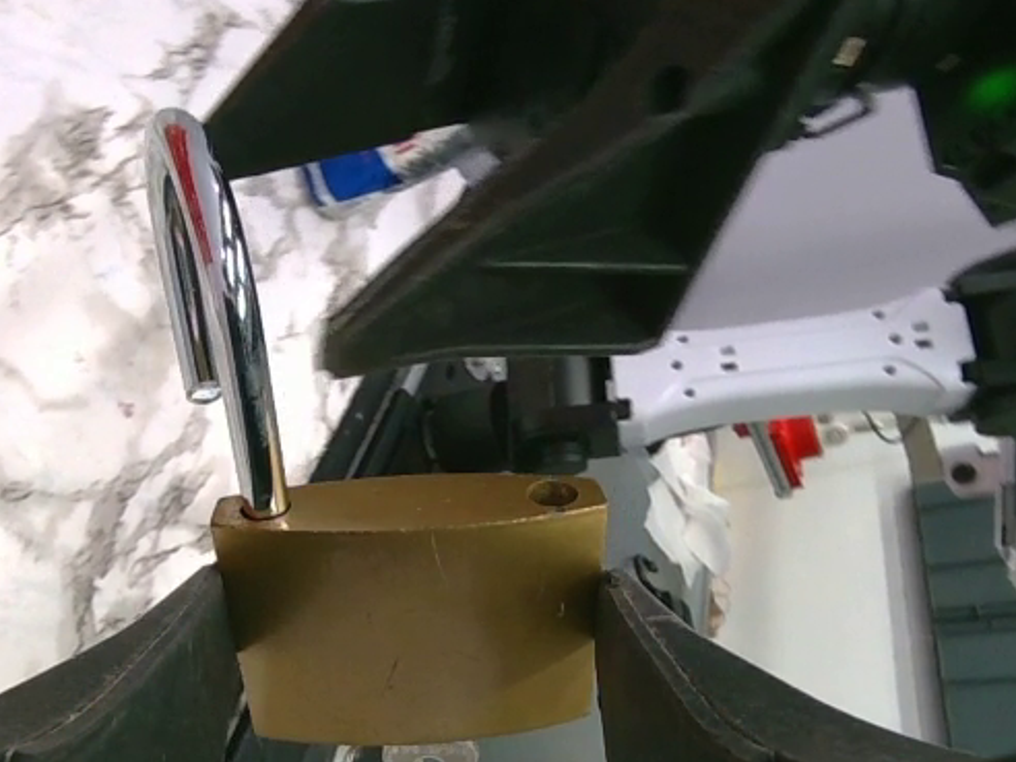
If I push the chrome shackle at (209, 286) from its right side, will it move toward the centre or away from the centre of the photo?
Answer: Away from the centre.
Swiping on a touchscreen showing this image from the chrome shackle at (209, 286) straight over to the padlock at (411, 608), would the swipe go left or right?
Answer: Right.
